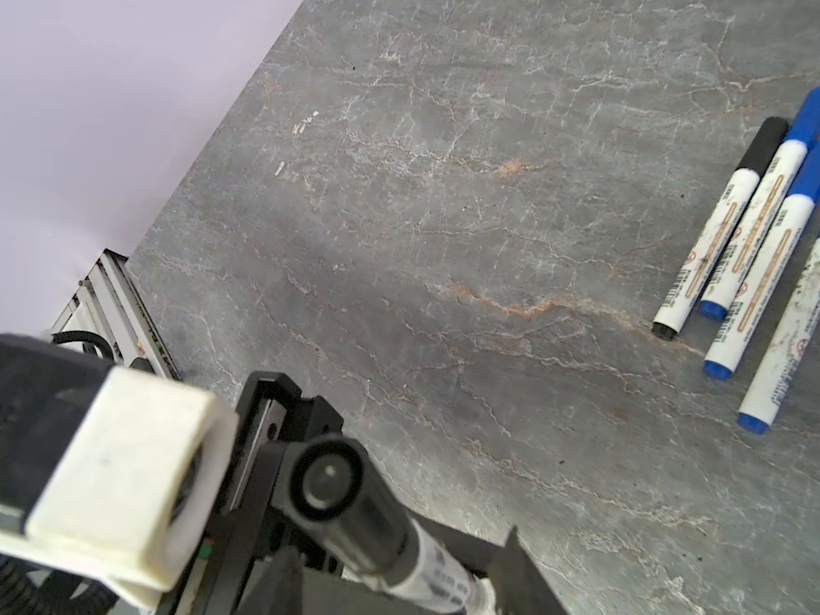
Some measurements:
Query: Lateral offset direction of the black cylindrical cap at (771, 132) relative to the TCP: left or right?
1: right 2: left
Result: 1
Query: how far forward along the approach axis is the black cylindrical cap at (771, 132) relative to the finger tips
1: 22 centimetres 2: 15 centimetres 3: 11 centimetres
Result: 1
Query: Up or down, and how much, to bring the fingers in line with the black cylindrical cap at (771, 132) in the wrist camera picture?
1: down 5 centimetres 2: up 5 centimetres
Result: 2
